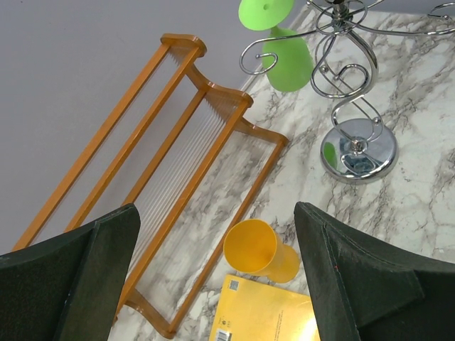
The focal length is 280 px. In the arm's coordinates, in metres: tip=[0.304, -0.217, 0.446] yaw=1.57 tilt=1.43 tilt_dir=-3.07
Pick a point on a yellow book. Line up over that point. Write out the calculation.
Yellow book: at (254, 310)
Spot straight below the gripper: (329, 298)
Gap right in the picture: about -0.136 m
Gap up in the picture: about -0.014 m
Picture right, in the arm's axes = (cos(yaw), sin(yaw)) = (cos(1.57), sin(1.57)) = (0.001, 1.000)
Picture up, in the arm's axes = (-sin(yaw), cos(yaw)) = (-1.000, 0.001)
Move = gap right * picture right + gap up * picture up = -0.136 * (0.001, 1.000) + (-0.014) * (-1.000, 0.001) = (0.014, -0.136) m
New position = tip + move = (0.304, -0.217) + (0.014, -0.136) = (0.318, -0.353) m
Length of the move = sqrt(0.014^2 + (-0.136)^2) = 0.137 m
Lined up before the move (within 0.02 m)? 0.137 >= 0.02, so no
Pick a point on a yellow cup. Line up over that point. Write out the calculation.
Yellow cup: at (254, 250)
Spot straight below the gripper: (329, 298)
Gap right in the picture: about -0.101 m
Gap up in the picture: about 0.075 m
Picture right, in the arm's axes = (cos(yaw), sin(yaw)) = (cos(1.57), sin(1.57)) = (0.001, 1.000)
Picture up, in the arm's axes = (-sin(yaw), cos(yaw)) = (-1.000, 0.001)
Move = gap right * picture right + gap up * picture up = -0.101 * (0.001, 1.000) + 0.075 * (-1.000, 0.001) = (-0.075, -0.101) m
New position = tip + move = (0.304, -0.217) + (-0.075, -0.101) = (0.229, -0.318) m
Length of the move = sqrt((-0.075)^2 + (-0.101)^2) = 0.126 m
Lined up before the move (within 0.02 m)? 0.126 >= 0.02, so no
